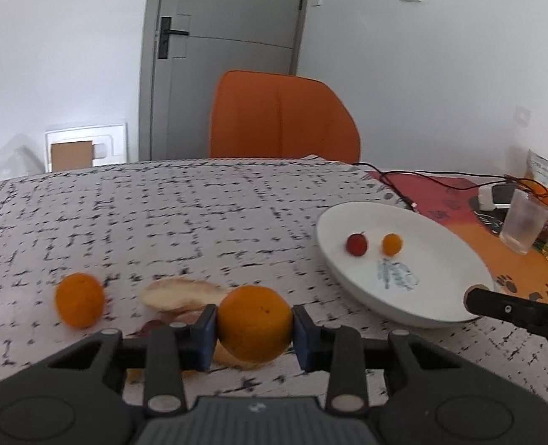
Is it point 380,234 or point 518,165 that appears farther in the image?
point 518,165

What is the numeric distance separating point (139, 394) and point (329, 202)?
1.174 ft

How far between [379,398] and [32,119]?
1.824m

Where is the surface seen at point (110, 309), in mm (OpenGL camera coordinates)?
(-130, -68, -218)

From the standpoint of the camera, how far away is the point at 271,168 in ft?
1.763

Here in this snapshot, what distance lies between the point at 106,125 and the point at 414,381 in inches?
68.13

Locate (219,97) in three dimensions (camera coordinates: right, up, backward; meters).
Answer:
(-0.127, 0.302, -0.703)

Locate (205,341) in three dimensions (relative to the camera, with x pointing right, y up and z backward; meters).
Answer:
(-0.023, -0.041, -0.100)

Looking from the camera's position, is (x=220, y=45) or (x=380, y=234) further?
(x=220, y=45)

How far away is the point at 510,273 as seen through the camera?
380 millimetres

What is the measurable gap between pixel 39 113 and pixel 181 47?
0.838 meters

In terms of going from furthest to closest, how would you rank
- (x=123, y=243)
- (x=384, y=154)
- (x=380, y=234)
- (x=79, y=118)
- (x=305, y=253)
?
(x=79, y=118) → (x=384, y=154) → (x=380, y=234) → (x=305, y=253) → (x=123, y=243)

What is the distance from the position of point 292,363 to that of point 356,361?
144mm

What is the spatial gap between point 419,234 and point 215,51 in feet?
5.036

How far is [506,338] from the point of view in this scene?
248mm

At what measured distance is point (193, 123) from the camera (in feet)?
5.369

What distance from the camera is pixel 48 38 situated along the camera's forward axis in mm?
1056

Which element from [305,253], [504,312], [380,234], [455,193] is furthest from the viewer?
[455,193]

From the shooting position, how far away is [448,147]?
0.909 metres

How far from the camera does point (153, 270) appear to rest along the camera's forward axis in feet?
0.864

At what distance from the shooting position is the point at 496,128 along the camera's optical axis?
725mm

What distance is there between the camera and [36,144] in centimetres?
128.7
